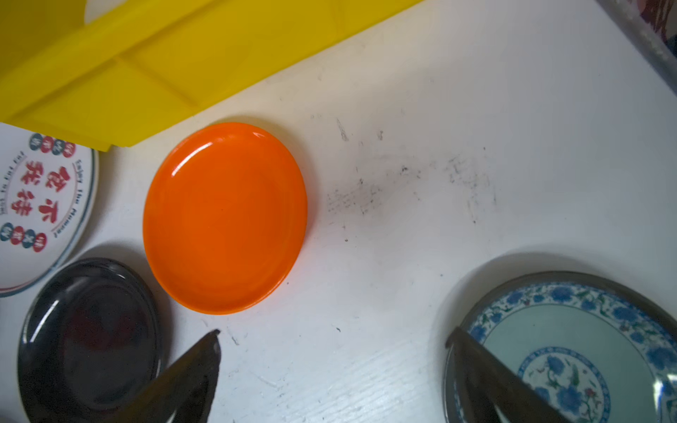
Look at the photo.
[request] Hey, quick one: is the blue-patterned plate at (579,335) or the yellow plastic bin at (102,83) closer to the gripper's fingertips?
[reply] blue-patterned plate
[request] On the screen, to get to the yellow plastic bin at (102,83), which vertical direction does the round glossy orange plate at (226,210) need to take?
[reply] up
[request] Which side of the image would the yellow plastic bin at (102,83) move toward on its way to the round glossy orange plate at (226,210), the left or the right?
[reply] right
